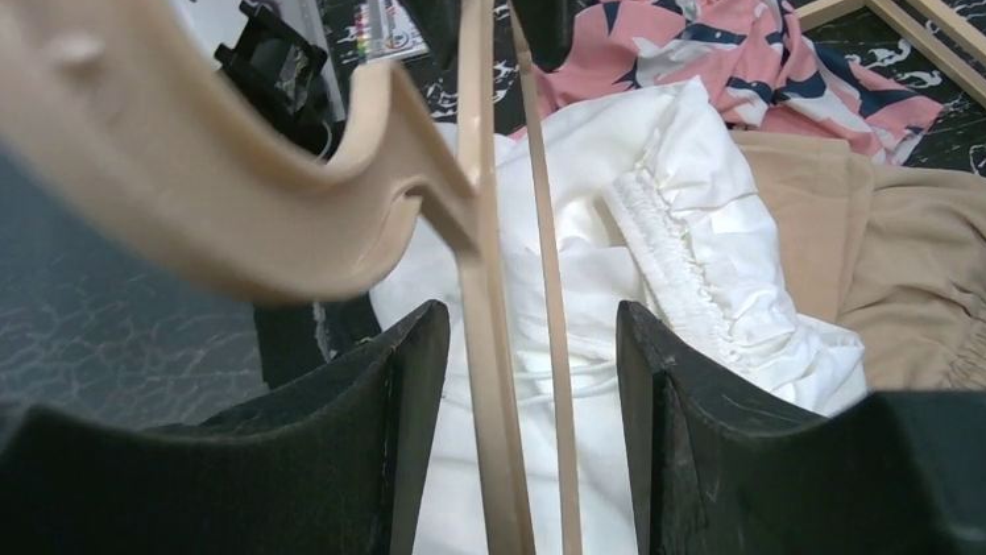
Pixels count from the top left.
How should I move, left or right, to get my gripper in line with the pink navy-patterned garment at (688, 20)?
right
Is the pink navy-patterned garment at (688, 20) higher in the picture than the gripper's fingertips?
yep
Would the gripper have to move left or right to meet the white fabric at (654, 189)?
right
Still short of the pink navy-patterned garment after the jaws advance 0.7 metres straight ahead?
nope
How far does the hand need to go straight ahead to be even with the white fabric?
approx. 0.207 metres
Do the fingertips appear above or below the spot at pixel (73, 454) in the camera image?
above
